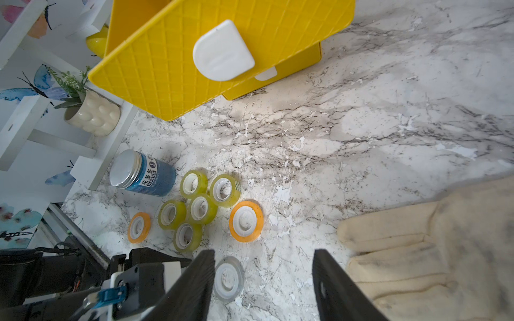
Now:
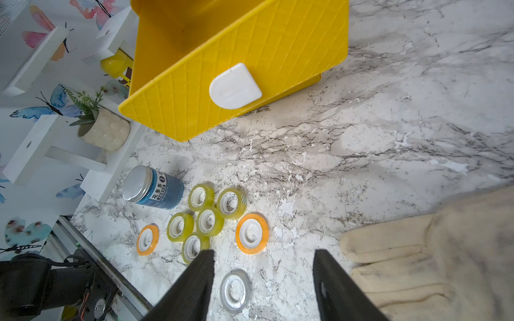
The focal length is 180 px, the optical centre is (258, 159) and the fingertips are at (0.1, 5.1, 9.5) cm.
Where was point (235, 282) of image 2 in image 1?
[228, 271]
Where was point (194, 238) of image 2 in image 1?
[187, 225]
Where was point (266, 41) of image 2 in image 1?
out of view
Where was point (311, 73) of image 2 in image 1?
[311, 39]
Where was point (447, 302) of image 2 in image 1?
[449, 293]
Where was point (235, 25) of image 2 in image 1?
out of view
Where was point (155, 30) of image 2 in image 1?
out of view
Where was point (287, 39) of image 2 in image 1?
out of view
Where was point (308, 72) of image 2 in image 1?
[308, 38]
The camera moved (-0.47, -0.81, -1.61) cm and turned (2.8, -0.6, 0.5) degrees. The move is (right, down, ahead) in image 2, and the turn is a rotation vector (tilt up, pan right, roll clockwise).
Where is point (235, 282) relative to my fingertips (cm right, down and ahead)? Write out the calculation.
Match in image 1: (228, 271)
Lens distortion: small
Corrected for the turn = (228, 271) rotated by (-2.8, 0.6, -0.5) degrees = (230, 284)
Shift in x = 230 - 235 = -5 px, too small to triangulate
Depth by eye ≈ 26.4 cm
Right of the camera ≈ -3.4 cm
Down from the camera ≈ 16.9 cm
From the fingertips = (right, down, depth) - fingertips = (-3.4, 16.9, 26.4) - (0.1, 5.1, 9.5) = (-3.5, 11.8, 16.9) cm
Between the fingers? no
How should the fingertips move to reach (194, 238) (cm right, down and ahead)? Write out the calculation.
Match in image 1: (187, 225)
Lens distortion: small
Corrected for the turn = (187, 225) rotated by (-2.8, 0.6, -0.5) degrees = (188, 235)
Shift in x = 188 - 194 = -6 px, too small to triangulate
Depth by eye ≈ 31.0 cm
Right of the camera ≈ -10.9 cm
Down from the camera ≈ 12.7 cm
From the fingertips = (right, down, depth) - fingertips = (-10.9, 12.7, 31.0) - (0.1, 5.1, 9.5) = (-11.0, 7.6, 21.5) cm
Between the fingers? no
